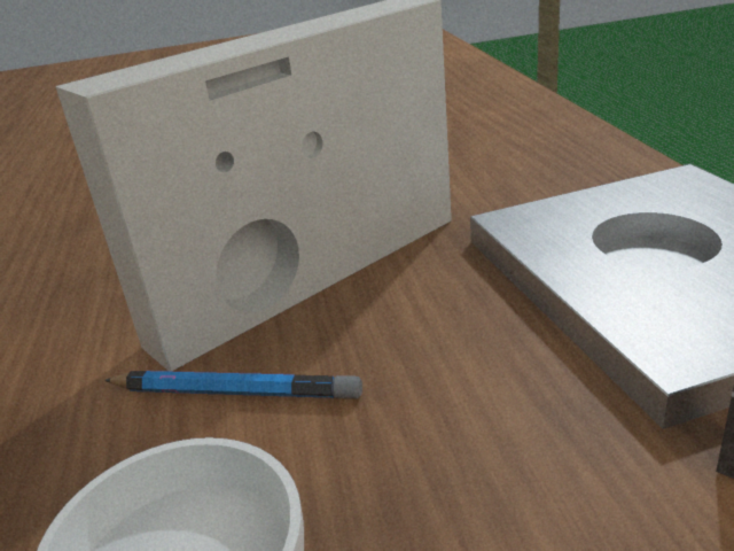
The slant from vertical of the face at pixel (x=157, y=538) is 90 deg.
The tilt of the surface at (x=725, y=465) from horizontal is 90 deg.
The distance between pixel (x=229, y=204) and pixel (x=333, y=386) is 7 cm.
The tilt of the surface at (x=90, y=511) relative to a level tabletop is 86 deg.
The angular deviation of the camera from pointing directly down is 60 deg.
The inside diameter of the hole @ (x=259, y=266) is 4 cm.
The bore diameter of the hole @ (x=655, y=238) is 5 cm.
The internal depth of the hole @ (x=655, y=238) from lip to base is 1 cm.
